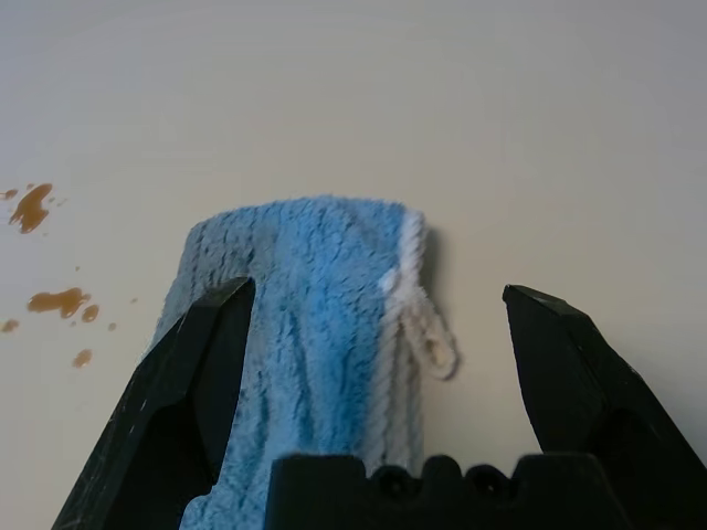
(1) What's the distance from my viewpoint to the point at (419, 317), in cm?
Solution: 17.4 cm.
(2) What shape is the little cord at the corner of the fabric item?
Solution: It forms a small loop.
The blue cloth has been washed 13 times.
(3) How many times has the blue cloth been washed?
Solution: 13 times
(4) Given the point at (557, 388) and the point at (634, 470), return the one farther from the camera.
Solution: The point at (557, 388).
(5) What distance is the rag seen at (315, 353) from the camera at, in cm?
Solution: 17.1 cm.
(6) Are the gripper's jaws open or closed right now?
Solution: The gripper is open, with a wide gap between its jaws.
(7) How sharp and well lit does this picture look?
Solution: The picture is a bit soft and dimly lit, though the main things in it are still easy to make out.
